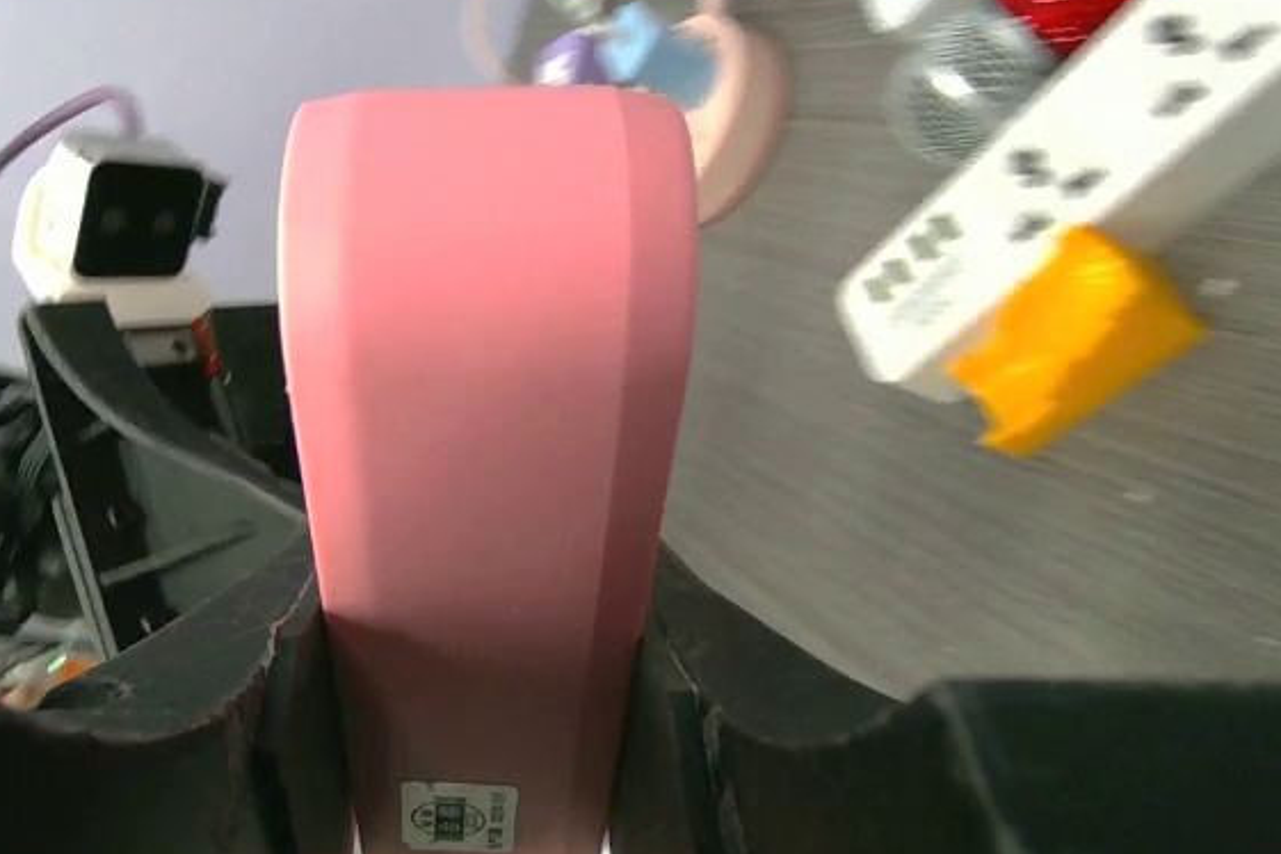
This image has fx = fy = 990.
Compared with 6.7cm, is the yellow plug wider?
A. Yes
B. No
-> B. No
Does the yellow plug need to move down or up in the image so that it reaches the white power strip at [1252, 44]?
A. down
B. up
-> B. up
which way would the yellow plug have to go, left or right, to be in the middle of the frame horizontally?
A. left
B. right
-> A. left
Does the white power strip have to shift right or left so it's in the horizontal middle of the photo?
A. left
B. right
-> A. left
